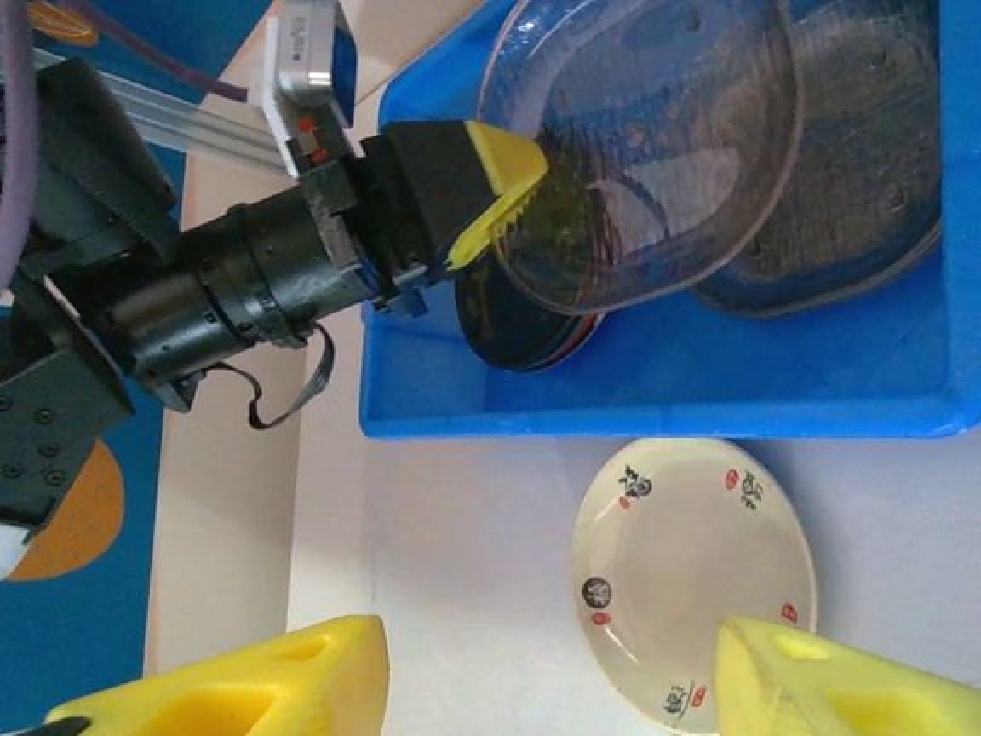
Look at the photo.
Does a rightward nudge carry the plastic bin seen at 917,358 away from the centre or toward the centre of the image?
away from the centre

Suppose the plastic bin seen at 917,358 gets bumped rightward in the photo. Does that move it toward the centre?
no

